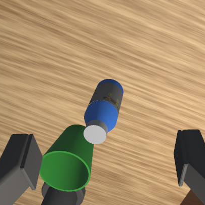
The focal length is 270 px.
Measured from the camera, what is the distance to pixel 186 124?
47.4 centimetres

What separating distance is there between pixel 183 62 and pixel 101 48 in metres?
0.13

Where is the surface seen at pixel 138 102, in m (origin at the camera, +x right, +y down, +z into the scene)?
(0.062, 0.000, 0.471)

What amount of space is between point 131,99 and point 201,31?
0.521 feet

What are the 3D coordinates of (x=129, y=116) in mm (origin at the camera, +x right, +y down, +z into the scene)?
(48, 24, 487)

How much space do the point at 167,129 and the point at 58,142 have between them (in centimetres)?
19.0

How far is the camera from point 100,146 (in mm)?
530

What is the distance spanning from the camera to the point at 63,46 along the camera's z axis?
0.45 metres

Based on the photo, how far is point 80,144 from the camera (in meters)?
0.46

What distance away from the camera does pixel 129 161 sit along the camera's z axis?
0.54 meters

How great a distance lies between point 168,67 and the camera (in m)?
0.43

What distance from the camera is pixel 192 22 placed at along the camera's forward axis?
1.291ft

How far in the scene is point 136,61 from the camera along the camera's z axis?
436 mm

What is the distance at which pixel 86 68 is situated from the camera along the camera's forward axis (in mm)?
457

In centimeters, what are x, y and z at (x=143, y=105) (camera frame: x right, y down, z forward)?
(7.1, 0.6, 47.2)
